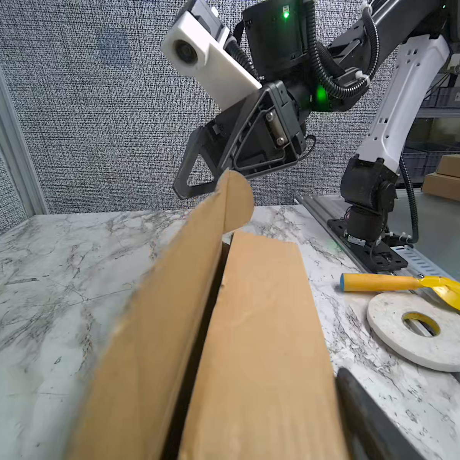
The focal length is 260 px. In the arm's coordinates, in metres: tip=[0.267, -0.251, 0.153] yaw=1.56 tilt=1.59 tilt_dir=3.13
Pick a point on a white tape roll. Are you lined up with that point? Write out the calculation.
White tape roll: at (449, 352)
Where the gripper would land if it went straight down: (249, 385)
Gap right in the image ~ 0.217 m
Gap up in the image ~ 0.139 m
Image right, in the arm's axes = (cos(yaw), sin(yaw)) = (cos(1.56), sin(1.56)) = (0.011, 1.000)
Image up, in the arm's axes = (-sin(yaw), cos(yaw)) = (-1.000, 0.011)
Move = gap right * image right + gap up * image up = 0.217 * (0.011, 1.000) + 0.139 * (-1.000, 0.011) = (-0.137, 0.219) m
New position = tip + move = (0.267, -0.251) + (-0.137, 0.219) = (0.130, -0.032) m
Distance to move = sqrt((-0.137)**2 + 0.219**2) = 0.258 m
Lined up (within 0.02 m)? 0.258 >= 0.02, so no
